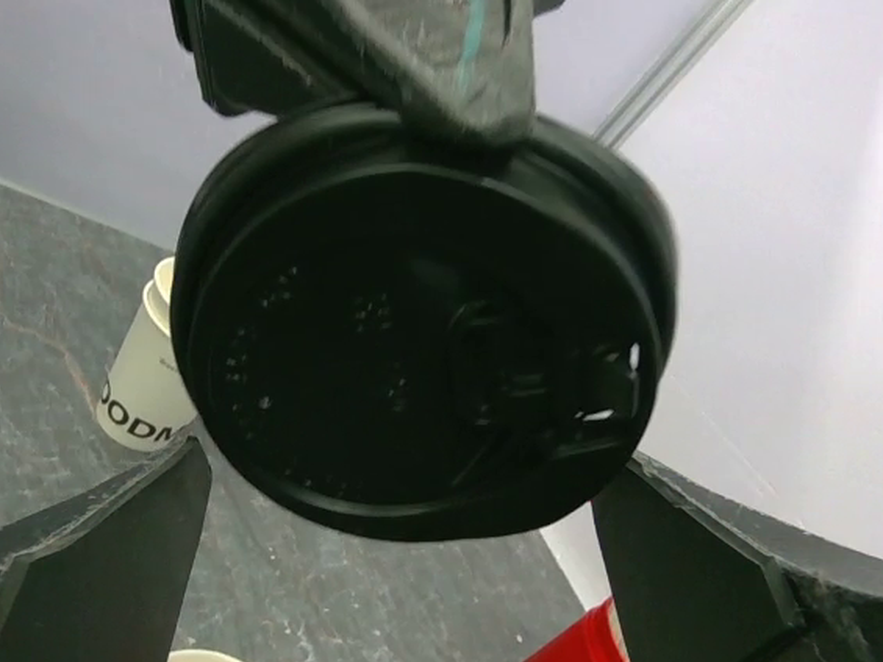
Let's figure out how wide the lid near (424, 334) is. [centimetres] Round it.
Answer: 7
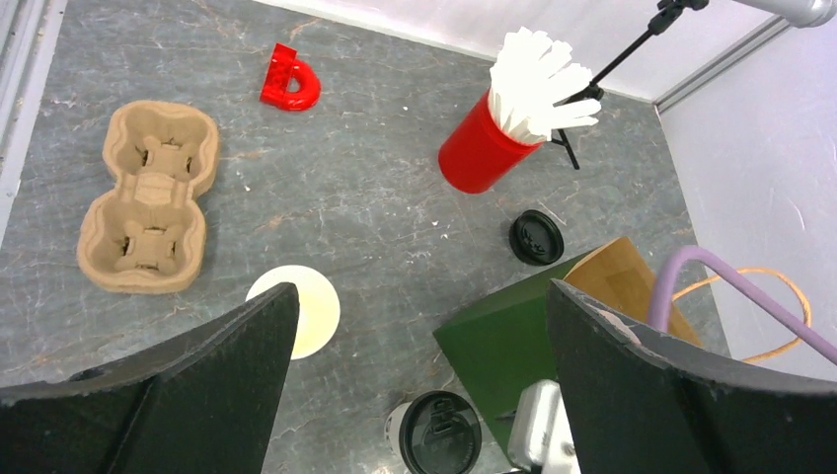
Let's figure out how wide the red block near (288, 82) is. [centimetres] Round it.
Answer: 8
